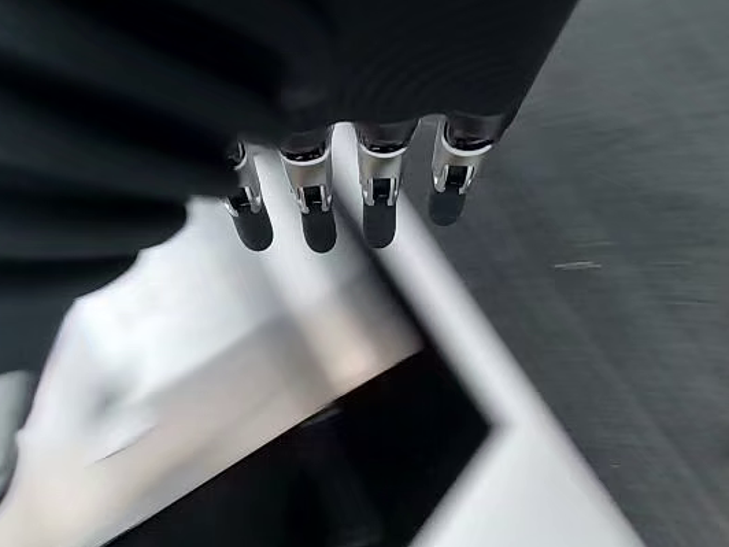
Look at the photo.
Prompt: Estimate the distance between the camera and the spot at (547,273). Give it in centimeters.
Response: 66.1 cm.

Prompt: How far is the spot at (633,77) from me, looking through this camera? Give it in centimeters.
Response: 56.7 cm.

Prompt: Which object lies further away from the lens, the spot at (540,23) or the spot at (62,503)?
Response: The spot at (62,503).

